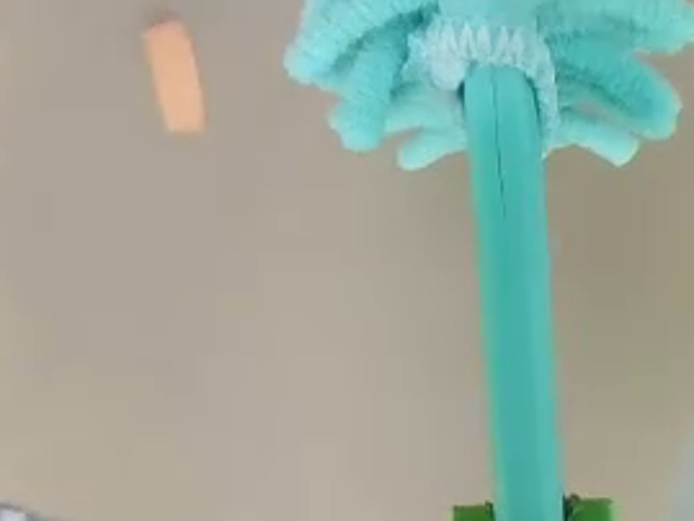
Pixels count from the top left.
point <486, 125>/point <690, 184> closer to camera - Point <486, 125>
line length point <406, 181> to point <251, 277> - 9 centimetres
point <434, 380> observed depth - 47 centimetres
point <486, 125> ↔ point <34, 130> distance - 36 centimetres
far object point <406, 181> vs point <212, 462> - Point <212, 462>
